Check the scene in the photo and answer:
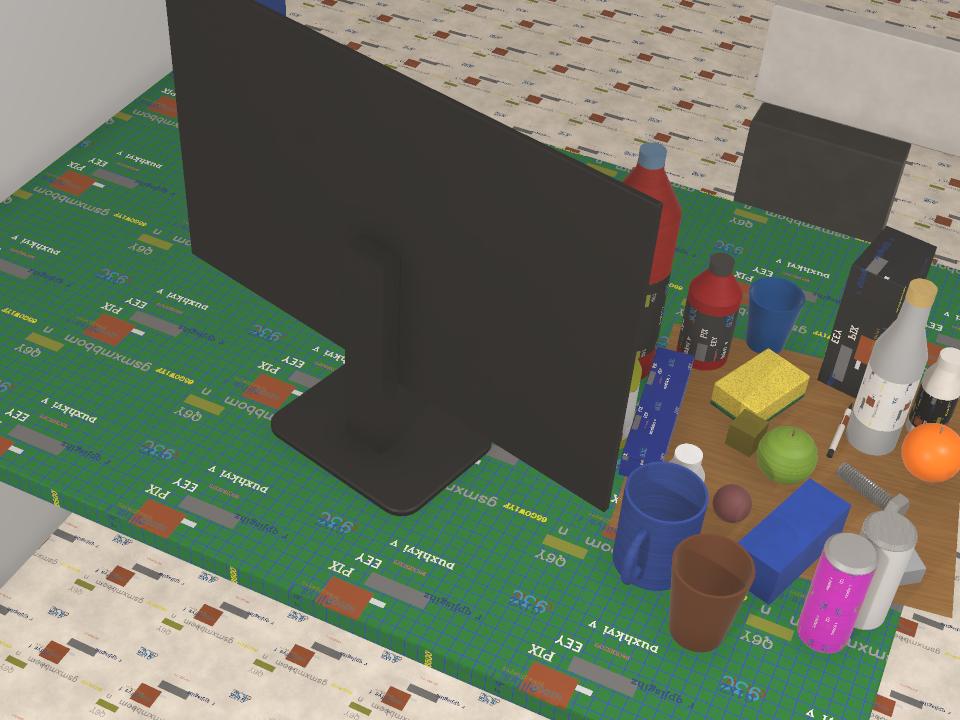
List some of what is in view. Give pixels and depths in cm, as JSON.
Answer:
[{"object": "box", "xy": [872, 304], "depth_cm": 160.9}, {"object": "ball", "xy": [732, 503], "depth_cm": 150.7}]

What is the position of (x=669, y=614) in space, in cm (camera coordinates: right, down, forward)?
(19.4, 26.0, 141.5)

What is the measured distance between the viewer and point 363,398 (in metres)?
1.53

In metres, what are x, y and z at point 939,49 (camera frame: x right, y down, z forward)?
(1.056, -0.713, 3.175)

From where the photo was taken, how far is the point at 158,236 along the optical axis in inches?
73.19

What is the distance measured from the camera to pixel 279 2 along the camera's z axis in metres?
3.42

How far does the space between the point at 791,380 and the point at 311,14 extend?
2345 millimetres

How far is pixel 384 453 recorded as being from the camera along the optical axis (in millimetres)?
1571

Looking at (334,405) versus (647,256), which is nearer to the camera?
(647,256)

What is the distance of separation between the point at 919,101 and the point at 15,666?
7.747 feet

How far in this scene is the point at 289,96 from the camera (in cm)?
139.1

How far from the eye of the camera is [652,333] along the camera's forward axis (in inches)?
65.20

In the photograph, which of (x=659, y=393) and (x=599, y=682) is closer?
(x=599, y=682)

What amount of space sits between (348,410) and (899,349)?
0.62 meters

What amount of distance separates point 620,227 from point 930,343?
764 mm

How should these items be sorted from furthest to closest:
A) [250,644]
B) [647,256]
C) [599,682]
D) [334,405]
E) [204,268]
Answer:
[250,644]
[204,268]
[334,405]
[599,682]
[647,256]

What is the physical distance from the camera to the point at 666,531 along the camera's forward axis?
1.40 metres

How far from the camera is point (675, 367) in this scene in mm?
1671
